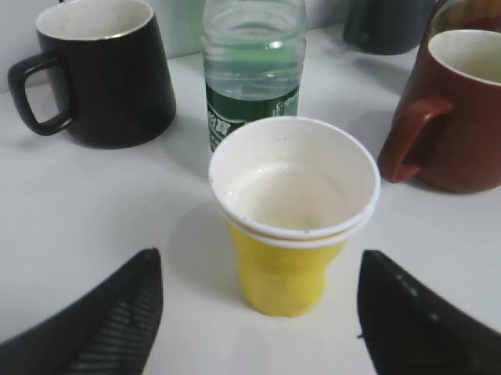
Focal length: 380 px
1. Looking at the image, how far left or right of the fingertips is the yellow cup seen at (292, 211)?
1.8 cm right
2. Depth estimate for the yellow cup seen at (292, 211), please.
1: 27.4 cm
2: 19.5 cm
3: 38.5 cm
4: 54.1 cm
2
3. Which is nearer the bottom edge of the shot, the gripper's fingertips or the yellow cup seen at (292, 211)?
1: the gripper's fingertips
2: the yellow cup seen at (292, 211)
1
